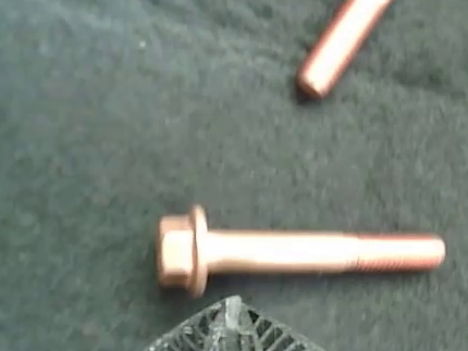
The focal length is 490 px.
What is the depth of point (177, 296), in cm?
12.8
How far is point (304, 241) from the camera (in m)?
0.126
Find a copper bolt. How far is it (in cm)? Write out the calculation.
Pixel: (360, 11)
Edge pixels: (326, 28), (357, 49)
Span in pixels = sqrt((357 - 326)^2 + (49 - 28)^2) = 37 px
Physical span: about 1.0 cm
Distance from the camera = focal length * physical span / span in pixels = 490 * 1.0 / 37 = 13.2 cm
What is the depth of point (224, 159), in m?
0.130
